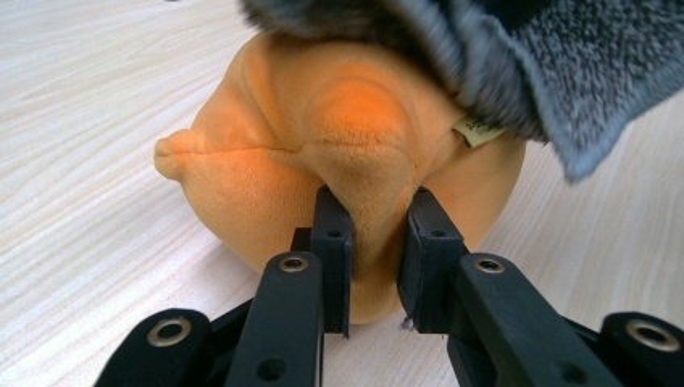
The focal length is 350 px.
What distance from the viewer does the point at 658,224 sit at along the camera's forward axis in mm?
205

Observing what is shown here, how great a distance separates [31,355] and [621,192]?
1.035 ft

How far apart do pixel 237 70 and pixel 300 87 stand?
23mm

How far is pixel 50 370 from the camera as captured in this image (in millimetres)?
130

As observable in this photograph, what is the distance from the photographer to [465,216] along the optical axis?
0.121m

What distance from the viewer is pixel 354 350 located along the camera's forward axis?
0.145 metres

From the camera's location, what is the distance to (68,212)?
17.4cm

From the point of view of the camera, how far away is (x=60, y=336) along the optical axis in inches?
5.42

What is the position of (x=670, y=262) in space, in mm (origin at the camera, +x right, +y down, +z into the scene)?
(179, 38, 188)

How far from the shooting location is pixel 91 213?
0.175m

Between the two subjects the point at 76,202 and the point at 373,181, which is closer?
the point at 373,181

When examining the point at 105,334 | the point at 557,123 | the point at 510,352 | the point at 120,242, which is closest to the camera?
the point at 510,352

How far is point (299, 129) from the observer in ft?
0.291

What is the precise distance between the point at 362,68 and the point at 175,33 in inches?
10.56

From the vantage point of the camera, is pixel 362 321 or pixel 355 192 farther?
pixel 362 321

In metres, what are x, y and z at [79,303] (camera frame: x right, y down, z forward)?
(-0.110, 0.047, 0.146)

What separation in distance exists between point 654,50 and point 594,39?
0.61 inches
